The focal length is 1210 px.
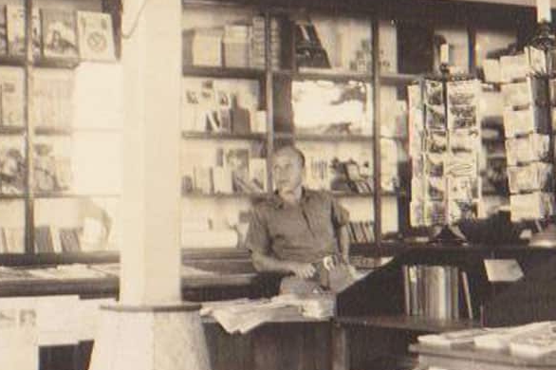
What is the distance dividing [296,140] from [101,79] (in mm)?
1497

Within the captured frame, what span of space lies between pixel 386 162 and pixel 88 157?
2.26m

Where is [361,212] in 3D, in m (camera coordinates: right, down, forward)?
(0.59, 0.19, 8.65)

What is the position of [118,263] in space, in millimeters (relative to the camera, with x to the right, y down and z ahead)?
(-959, 469, 7242)

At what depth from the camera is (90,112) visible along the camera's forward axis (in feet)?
24.4

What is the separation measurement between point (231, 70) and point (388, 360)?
2993 mm

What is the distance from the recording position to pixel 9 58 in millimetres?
7111

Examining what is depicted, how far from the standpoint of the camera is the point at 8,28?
7.14m

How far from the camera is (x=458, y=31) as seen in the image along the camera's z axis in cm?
912

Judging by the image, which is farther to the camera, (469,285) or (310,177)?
(310,177)

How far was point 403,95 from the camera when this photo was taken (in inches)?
346

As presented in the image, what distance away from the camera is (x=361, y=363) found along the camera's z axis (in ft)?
18.2

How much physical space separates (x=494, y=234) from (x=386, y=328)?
5.35ft

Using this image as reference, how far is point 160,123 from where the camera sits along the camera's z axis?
3153mm

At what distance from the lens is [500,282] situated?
503 cm

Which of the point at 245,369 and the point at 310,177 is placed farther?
the point at 310,177

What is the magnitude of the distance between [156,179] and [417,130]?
10.6 feet

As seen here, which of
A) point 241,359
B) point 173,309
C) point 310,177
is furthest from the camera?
point 310,177

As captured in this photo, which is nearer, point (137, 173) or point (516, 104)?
point (137, 173)

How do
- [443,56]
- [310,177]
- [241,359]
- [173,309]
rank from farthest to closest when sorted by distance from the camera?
[310,177]
[443,56]
[241,359]
[173,309]

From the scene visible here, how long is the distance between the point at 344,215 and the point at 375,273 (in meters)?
1.61

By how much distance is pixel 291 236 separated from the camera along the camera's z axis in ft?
21.9

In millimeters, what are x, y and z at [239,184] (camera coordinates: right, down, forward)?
(-253, -3, 7955)
